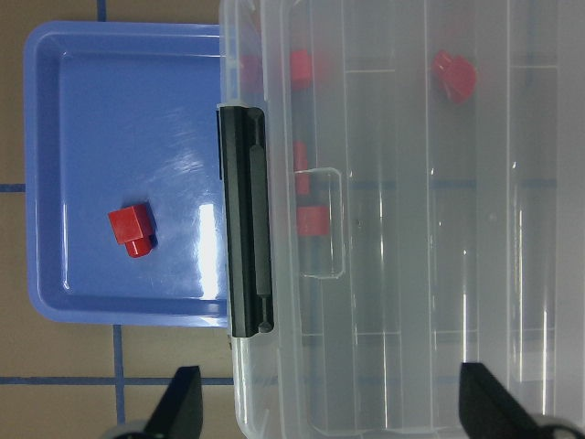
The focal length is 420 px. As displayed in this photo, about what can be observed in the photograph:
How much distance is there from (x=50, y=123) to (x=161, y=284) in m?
0.215

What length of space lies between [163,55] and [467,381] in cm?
45.0

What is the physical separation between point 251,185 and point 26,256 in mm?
339

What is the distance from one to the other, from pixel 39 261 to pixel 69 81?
0.200 metres

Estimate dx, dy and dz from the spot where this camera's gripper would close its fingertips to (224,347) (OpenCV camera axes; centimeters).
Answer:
(-9.5, 9.0, 33.6)

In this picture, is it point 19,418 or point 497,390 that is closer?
point 497,390

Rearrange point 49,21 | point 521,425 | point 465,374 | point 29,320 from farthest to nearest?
1. point 29,320
2. point 49,21
3. point 465,374
4. point 521,425

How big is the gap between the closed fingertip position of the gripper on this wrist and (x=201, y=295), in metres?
0.351

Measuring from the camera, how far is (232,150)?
30.5 centimetres

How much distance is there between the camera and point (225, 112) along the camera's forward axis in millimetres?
303

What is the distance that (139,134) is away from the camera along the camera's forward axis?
1.562ft

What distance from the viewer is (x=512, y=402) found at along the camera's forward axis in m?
0.116

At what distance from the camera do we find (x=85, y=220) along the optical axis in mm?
484

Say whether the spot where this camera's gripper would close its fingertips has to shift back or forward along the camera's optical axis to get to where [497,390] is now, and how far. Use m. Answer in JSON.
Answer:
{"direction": "back", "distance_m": 0.037}

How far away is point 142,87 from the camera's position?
471 mm

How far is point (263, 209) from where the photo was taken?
314 mm

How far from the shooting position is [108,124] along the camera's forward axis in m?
0.475

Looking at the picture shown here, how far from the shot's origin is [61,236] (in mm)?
483

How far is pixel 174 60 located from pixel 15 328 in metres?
0.363

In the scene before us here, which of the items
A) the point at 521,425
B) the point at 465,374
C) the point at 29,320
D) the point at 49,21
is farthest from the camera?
the point at 29,320

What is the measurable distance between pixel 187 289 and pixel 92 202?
0.480ft

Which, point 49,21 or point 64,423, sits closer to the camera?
point 49,21

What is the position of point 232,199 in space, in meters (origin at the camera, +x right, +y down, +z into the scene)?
(-0.045, -0.016, 0.308)

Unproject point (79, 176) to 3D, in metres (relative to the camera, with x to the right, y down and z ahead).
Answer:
(-0.244, -0.050, 0.480)

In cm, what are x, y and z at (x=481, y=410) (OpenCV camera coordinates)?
(5.6, 5.7, 12.7)

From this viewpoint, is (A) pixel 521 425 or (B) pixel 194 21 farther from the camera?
(B) pixel 194 21

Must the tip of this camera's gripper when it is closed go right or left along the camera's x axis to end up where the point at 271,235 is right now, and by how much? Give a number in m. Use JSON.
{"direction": "left", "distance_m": 0.031}
